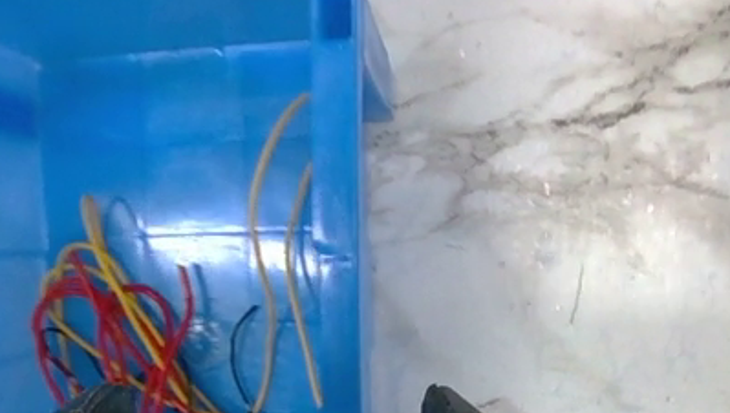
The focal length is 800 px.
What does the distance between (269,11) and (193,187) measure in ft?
0.246

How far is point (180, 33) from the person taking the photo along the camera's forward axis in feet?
0.909

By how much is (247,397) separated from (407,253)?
80mm

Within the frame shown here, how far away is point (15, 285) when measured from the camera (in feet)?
0.917

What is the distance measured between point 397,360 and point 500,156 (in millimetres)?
82

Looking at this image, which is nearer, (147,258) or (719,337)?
(719,337)

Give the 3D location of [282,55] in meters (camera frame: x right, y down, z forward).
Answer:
(-0.030, -0.054, 0.293)

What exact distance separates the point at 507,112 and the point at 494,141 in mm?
11

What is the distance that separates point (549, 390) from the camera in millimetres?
282

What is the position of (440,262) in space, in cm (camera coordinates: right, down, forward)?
(2.6, 2.0, 28.8)

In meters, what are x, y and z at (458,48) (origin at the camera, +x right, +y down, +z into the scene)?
(0.032, -0.055, 0.291)

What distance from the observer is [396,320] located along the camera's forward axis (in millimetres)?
289

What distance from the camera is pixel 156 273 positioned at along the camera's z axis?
0.975 ft

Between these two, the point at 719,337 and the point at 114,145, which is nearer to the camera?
the point at 719,337

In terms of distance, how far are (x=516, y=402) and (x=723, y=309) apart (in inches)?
3.00

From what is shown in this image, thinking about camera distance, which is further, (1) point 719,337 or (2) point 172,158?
(2) point 172,158

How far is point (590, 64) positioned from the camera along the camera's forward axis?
28.5 centimetres

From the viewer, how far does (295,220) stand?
0.945 ft

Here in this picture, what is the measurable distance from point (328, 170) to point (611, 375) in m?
0.153

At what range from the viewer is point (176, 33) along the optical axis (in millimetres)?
277

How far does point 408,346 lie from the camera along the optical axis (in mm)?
288
